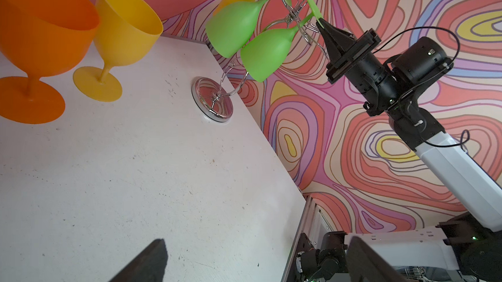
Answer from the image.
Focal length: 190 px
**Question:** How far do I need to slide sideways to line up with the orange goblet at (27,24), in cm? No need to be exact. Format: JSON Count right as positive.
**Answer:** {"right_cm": -21}

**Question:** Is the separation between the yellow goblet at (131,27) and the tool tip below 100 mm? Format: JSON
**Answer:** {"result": false}

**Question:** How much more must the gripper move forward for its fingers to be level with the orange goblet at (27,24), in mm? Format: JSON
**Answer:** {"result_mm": 149}

